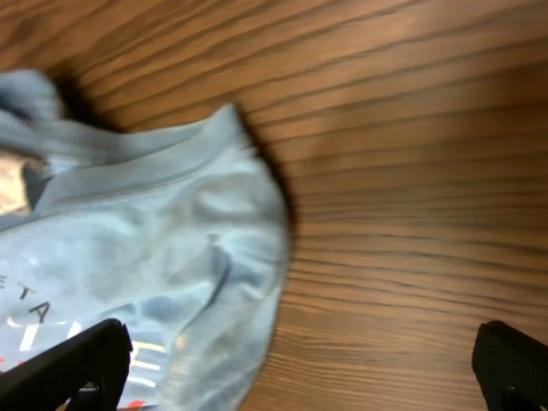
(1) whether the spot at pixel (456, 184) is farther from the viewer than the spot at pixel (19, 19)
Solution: No
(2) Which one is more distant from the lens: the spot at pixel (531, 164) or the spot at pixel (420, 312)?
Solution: I'd go with the spot at pixel (420, 312).
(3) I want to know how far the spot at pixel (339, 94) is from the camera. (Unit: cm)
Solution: Maybe 14.8 cm.
